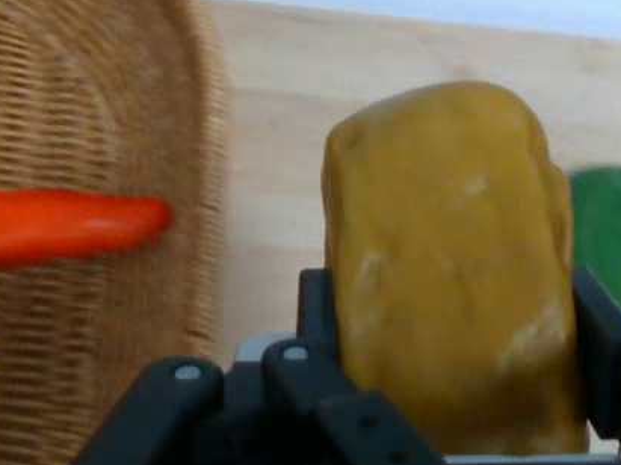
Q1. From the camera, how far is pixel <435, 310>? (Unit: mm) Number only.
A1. 160

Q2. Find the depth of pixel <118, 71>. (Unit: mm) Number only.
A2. 393

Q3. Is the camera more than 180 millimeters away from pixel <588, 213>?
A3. yes

